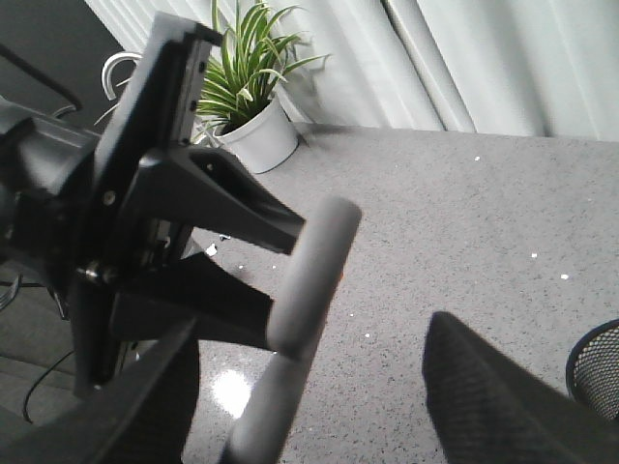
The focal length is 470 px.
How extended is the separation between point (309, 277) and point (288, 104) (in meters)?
1.235

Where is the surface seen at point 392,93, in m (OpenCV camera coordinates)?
(0.147, -0.241, 0.887)

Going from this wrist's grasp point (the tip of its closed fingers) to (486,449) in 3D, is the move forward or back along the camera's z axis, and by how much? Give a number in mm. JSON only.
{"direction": "back", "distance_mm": 36}

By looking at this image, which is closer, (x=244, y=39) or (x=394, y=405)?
(x=394, y=405)

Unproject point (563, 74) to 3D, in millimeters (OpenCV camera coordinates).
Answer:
(307, -181, 588)

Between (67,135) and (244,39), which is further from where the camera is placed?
(244,39)

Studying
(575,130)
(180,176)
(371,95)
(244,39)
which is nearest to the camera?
(180,176)

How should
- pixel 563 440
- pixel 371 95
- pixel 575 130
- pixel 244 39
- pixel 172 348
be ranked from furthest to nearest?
pixel 244 39
pixel 371 95
pixel 575 130
pixel 172 348
pixel 563 440

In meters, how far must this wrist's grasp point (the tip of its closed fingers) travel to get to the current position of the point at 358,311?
0.500

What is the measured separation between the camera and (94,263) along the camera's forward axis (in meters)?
0.187

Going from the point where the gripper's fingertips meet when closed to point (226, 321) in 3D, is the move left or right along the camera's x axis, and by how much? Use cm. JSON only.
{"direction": "left", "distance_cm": 3.4}

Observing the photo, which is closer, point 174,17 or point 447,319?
point 447,319

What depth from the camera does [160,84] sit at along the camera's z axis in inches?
7.00

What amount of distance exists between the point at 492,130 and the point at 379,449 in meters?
0.512

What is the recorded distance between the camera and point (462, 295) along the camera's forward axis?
1.754 feet

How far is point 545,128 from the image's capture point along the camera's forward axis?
0.687 metres

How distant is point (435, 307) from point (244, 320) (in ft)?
1.305

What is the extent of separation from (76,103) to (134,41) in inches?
59.51

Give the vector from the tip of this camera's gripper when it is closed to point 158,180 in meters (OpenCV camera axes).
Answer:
(-0.057, -0.047, 0.055)

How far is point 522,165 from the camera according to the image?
0.652 m

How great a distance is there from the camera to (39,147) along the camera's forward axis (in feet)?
0.604

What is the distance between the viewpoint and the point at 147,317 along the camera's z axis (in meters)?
0.187

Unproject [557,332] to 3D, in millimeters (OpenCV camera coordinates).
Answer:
(226, 102, 442)

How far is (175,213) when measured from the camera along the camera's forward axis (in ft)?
0.572

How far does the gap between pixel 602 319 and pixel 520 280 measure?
9.2 centimetres

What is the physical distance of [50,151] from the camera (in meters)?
0.183

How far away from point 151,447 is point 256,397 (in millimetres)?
28
